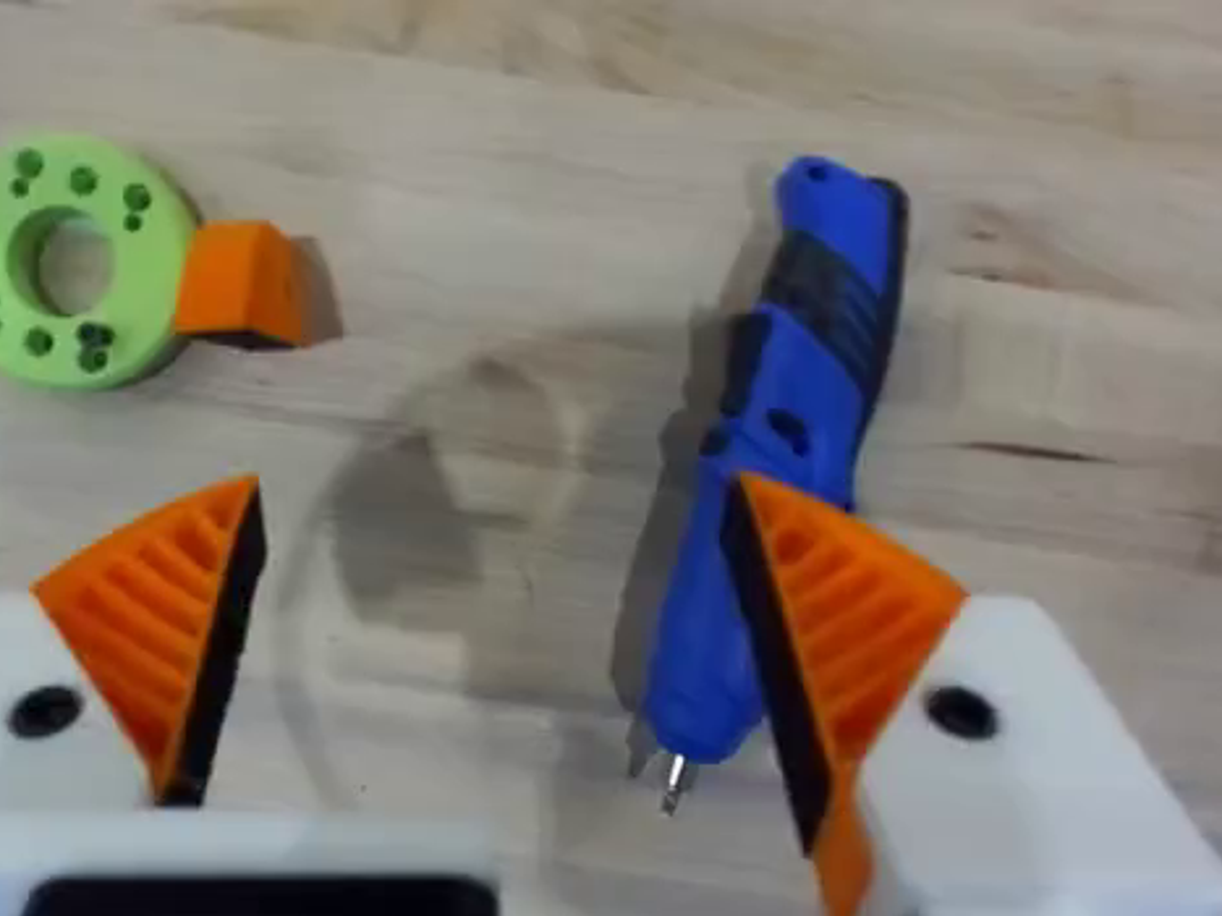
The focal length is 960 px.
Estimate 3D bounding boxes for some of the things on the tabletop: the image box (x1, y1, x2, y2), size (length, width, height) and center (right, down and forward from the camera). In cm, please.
- orange plastic block: [173, 222, 306, 345], [3.5, 3.2, 6.7], [-11.5, -5.4, 29.8] cm
- blue electric screwdriver: [631, 157, 908, 814], [21.1, 4.9, 4.4], [4.8, 0.9, 33.5] cm

